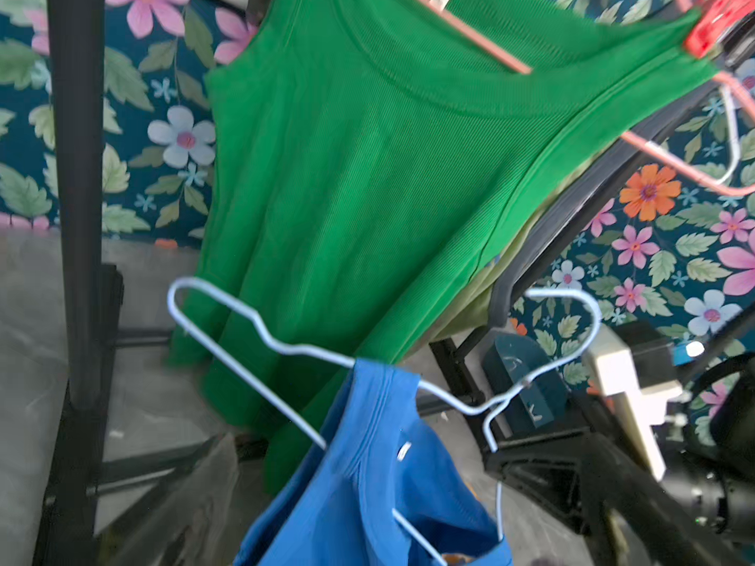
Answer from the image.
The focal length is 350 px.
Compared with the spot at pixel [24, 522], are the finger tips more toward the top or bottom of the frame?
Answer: top
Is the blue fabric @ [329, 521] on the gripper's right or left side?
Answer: left
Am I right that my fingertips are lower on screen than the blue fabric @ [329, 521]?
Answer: no
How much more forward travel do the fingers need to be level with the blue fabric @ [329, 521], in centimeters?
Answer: 7.9 centimeters
